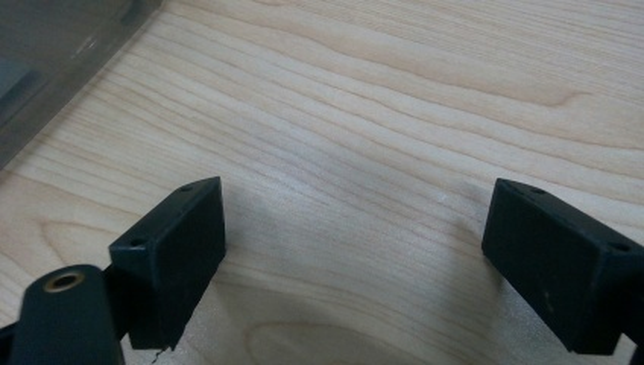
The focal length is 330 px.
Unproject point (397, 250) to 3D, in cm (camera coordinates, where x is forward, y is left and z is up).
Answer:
(10.1, -2.3, -2.0)

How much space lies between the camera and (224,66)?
0.450 feet

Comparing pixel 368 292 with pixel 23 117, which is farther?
pixel 23 117

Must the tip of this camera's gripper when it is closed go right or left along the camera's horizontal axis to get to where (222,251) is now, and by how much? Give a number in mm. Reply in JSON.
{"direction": "left", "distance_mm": 39}

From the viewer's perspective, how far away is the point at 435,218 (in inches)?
4.14

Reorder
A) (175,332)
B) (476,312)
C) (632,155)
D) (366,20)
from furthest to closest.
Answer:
(366,20) → (632,155) → (476,312) → (175,332)

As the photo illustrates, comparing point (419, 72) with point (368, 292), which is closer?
point (368, 292)

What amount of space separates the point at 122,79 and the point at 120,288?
0.106 metres

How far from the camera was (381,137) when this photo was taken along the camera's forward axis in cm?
12.0

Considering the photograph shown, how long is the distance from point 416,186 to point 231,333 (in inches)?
2.86

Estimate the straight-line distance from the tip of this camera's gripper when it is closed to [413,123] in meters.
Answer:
0.041

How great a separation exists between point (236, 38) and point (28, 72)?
86mm

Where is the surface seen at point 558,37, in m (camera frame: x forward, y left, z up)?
(0.144, -0.104, 0.064)

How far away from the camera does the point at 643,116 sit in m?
0.123

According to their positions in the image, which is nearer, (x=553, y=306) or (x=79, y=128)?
(x=553, y=306)

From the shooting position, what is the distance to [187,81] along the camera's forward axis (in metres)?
0.134

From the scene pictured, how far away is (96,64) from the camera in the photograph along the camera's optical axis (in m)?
0.138

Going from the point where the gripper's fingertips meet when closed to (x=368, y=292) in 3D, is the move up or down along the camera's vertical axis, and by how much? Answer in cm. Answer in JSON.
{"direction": "down", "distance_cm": 2.3}

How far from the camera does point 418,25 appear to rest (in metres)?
0.148

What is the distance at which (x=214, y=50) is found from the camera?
0.141 meters

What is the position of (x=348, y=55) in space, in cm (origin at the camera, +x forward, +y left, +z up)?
(13.9, -1.2, 5.4)

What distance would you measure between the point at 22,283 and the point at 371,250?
0.342 ft

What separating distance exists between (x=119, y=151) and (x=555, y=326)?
0.450ft

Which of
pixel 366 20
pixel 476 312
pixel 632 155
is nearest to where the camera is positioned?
pixel 476 312

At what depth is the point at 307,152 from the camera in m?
0.117

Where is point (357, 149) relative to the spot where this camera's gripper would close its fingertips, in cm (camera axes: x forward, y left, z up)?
(0.5, -0.4, 2.0)

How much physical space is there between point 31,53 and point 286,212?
13.5 centimetres
